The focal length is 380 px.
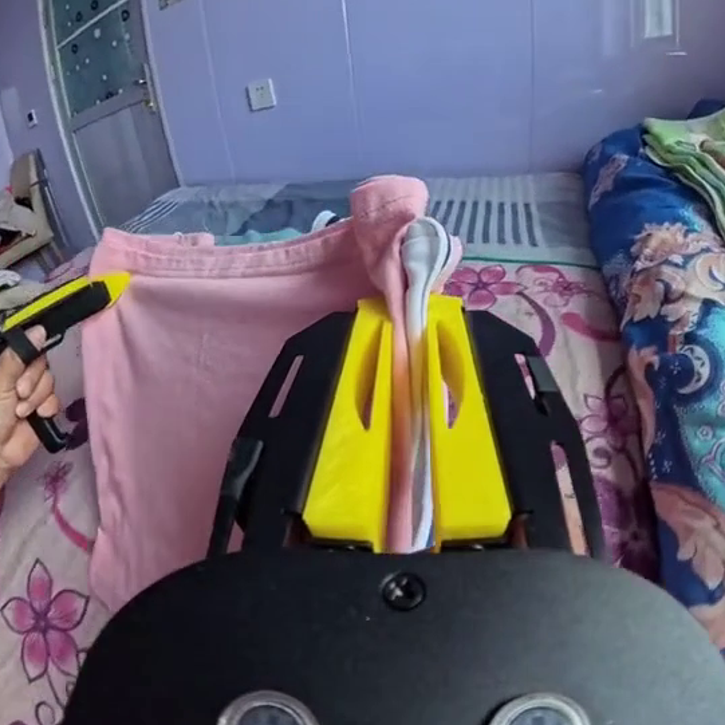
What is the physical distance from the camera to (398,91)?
35.48 inches

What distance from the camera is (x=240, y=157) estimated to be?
1.220m

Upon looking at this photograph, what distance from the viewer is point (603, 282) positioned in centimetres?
49.4

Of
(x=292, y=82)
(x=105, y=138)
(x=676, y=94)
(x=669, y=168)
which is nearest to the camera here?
(x=669, y=168)

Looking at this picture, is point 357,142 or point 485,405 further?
point 357,142

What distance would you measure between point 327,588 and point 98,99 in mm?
2094

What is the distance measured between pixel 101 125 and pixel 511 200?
184.5cm

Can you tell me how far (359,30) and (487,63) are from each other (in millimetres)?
383

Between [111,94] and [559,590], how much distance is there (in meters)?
2.015

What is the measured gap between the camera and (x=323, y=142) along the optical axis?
1086mm

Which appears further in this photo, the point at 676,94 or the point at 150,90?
the point at 150,90

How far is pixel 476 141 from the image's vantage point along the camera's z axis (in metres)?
0.927

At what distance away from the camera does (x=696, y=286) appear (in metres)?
0.283

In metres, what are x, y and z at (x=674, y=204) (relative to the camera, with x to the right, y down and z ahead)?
(0.438, -0.210, 0.381)

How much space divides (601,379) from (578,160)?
850 mm

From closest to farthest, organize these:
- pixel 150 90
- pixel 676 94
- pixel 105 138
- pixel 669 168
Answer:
pixel 669 168 → pixel 676 94 → pixel 150 90 → pixel 105 138

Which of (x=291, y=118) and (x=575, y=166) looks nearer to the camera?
(x=575, y=166)

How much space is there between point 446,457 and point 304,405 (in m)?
0.033

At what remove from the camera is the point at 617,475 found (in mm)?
287

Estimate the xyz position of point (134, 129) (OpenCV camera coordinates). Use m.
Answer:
(-1.037, -0.953, 1.294)

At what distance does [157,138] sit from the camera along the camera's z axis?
1.291 m

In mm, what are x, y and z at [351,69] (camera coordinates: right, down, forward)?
(-57, -848, 895)

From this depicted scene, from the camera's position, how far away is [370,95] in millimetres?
935
